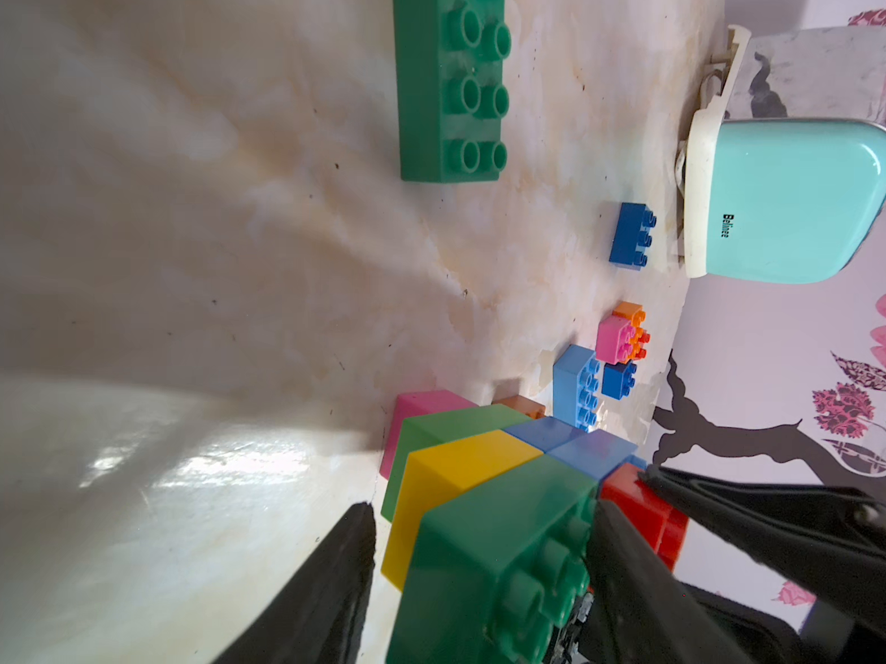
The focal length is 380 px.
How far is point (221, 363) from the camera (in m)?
0.09
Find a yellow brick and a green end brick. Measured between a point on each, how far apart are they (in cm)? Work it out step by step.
Yellow brick: at (453, 467), depth ≈ 9.5 cm
Green end brick: at (453, 36), depth ≈ 10.5 cm
Gap in the image plane ≈ 10.8 cm
Depth gap = 10.5 − 9.5 = 1.0 cm
Total distance = √(gap in the image plane² + depth gap²) = √(10.8² + 1.0²) = 10.8 cm
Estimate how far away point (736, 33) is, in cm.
43.3
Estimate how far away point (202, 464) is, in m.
0.09
